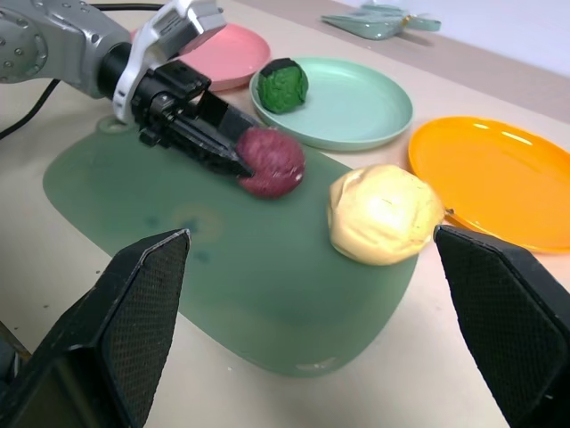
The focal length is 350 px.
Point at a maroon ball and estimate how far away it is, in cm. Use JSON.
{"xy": [272, 152], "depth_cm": 27.3}
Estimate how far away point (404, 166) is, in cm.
36.7
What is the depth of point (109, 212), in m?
0.285
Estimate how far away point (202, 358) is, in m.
0.215
